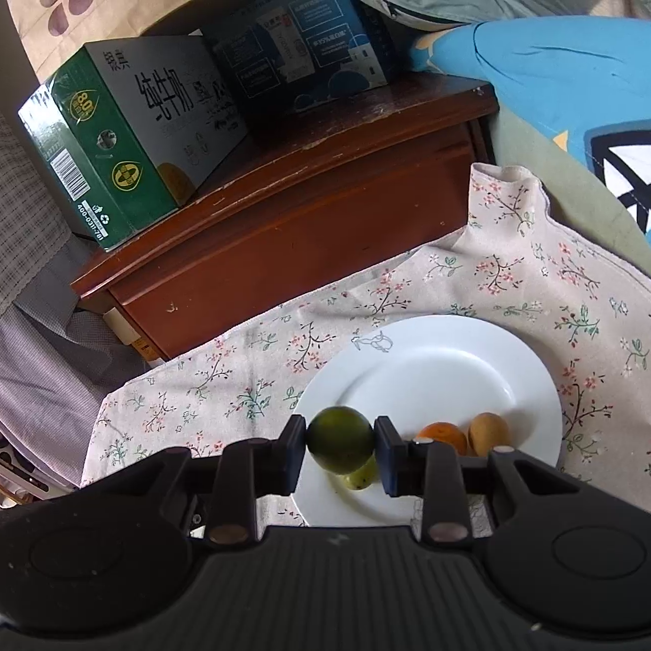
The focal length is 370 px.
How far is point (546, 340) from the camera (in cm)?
26.7
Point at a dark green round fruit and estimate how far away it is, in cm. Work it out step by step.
Position in the image: (340, 439)
Endpoints: (322, 410), (360, 468)
Span in pixels = sqrt((360 - 322)^2 + (468 - 410)^2) = 69 px
Real span: about 2.6 cm
Depth = focal length * real span / span in pixels = 370 * 2.6 / 69 = 13.9 cm
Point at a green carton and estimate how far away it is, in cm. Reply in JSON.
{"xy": [112, 145], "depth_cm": 26.5}
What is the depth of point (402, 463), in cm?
9.8
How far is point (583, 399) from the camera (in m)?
0.225
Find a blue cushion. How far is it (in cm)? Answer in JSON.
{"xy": [593, 85], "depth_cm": 13.7}
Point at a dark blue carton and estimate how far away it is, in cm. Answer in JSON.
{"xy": [302, 55], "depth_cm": 41.2}
